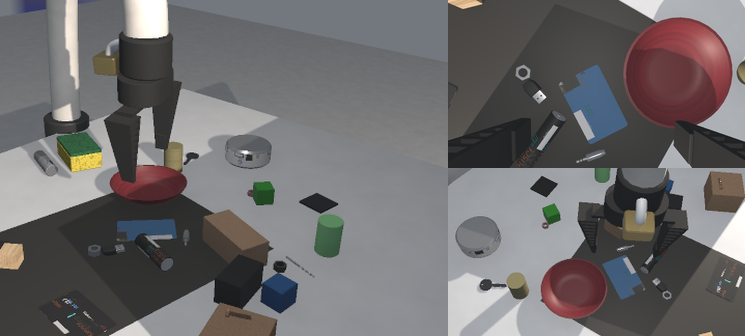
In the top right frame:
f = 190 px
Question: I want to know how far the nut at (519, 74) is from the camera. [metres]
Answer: I'd say 0.227 m.

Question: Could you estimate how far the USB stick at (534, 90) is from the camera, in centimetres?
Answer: It's 22.6 cm away.

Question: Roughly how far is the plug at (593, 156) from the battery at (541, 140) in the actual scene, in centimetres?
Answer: It's about 6.4 cm.

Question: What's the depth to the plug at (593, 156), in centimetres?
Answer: I'd estimate 23.5 cm.

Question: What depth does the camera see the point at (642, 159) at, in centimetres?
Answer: Somewhere near 24.4 cm.

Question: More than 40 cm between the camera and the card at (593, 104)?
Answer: nope

